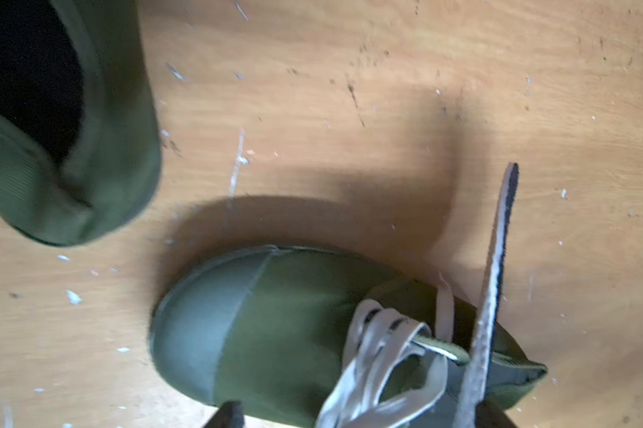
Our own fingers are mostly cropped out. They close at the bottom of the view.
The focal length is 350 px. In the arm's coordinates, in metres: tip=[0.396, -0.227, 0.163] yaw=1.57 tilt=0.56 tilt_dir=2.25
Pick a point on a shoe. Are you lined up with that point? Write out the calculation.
Shoe: pixel (273, 316)
Spot straight below the gripper: (262, 292)
Gap right in the picture ≈ 0.005 m
Gap up in the picture ≈ -0.014 m
Picture right, in the arm's axes = (cos(yaw), sin(yaw)) = (cos(1.57), sin(1.57)) = (0.001, 1.000)
Picture up, in the arm's axes = (-sin(yaw), cos(yaw)) = (-1.000, 0.001)
Move = gap right · picture right + gap up · picture up = 0.005 · (0.001, 1.000) + (-0.014) · (-1.000, 0.001) = (0.014, 0.005) m
Goal = tip + move = (0.396, -0.227) + (0.014, 0.005) = (0.410, -0.222) m
Length of the move = √(0.014² + 0.005²) = 0.015 m
Lined up (within 0.02 m)? 0.015 < 0.02, so yes
